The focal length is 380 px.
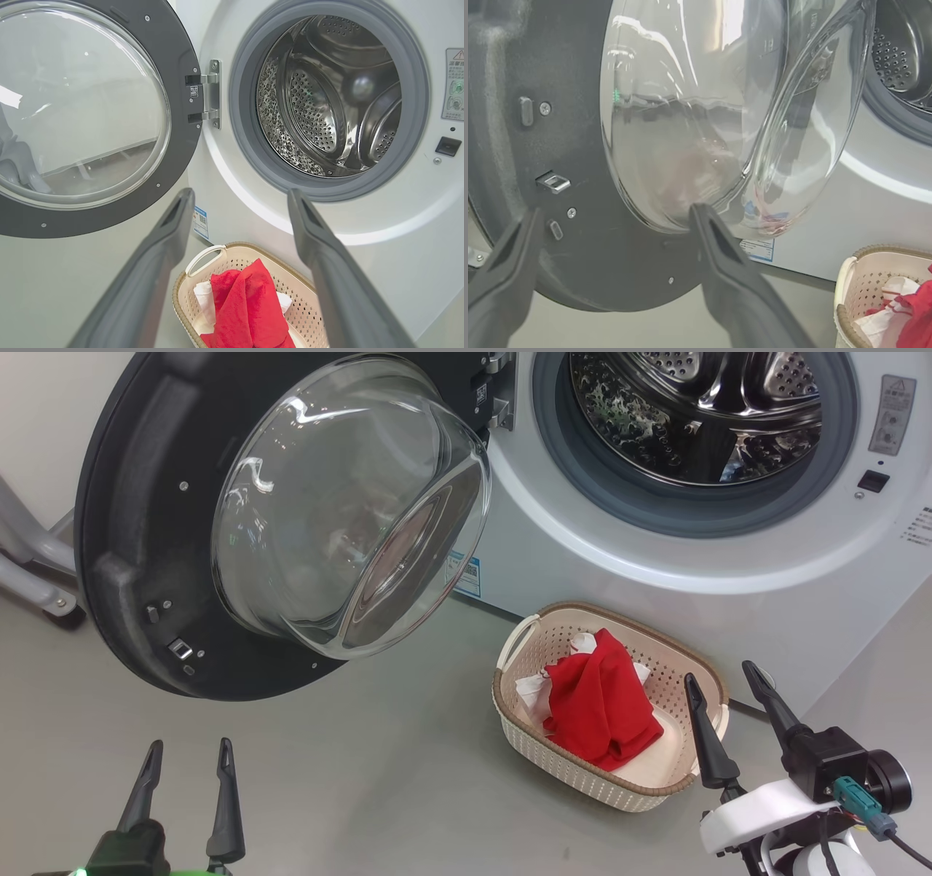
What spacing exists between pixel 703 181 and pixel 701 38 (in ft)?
0.309

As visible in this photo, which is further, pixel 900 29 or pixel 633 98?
pixel 900 29

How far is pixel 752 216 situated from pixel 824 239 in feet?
1.260

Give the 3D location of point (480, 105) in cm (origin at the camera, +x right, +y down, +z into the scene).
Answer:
(-10.0, -3.1, 15.6)

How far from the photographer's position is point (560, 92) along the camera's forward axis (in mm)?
185

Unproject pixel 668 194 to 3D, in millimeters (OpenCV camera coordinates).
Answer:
(-21, 14, 258)

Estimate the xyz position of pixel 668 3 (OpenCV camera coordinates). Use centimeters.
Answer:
(-1.7, -9.4, 20.6)

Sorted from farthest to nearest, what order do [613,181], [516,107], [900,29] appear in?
[900,29], [613,181], [516,107]

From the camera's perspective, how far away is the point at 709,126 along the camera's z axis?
248 mm

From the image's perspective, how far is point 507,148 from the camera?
0.562 ft

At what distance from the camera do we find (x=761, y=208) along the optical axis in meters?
0.299

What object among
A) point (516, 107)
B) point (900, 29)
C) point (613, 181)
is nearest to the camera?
point (516, 107)

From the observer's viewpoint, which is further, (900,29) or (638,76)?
(900,29)

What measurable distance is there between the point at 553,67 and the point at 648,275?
7.29 inches

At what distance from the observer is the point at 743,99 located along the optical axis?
25.7 centimetres

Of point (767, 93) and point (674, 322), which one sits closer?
point (767, 93)

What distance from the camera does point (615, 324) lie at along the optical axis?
61.2 cm

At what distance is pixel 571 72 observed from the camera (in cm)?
18.7

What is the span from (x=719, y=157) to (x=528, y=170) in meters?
0.128

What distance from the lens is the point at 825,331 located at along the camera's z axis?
24.56 inches

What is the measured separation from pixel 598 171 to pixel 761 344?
0.172 metres

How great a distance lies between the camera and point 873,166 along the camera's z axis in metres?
0.575

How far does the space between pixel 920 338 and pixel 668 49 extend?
17.78 inches
